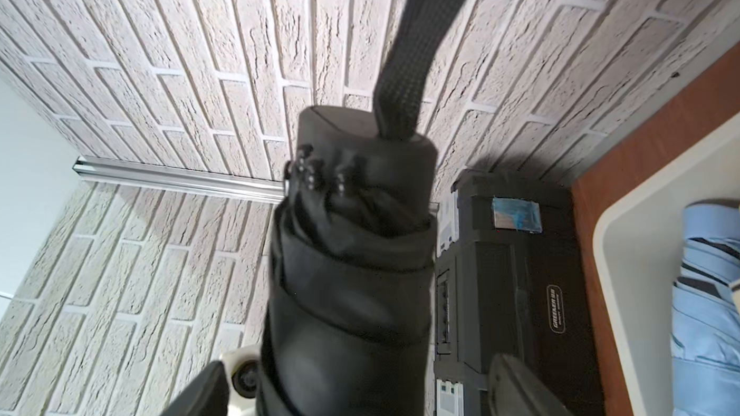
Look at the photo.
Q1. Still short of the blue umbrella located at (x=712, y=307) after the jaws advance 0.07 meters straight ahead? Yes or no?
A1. yes

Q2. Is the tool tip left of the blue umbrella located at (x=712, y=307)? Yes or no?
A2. yes

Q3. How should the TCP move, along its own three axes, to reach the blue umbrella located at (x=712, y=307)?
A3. right: 0.221 meters, down: 0.081 meters and forward: 0.107 meters

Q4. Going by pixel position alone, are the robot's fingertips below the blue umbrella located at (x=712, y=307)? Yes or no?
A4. yes

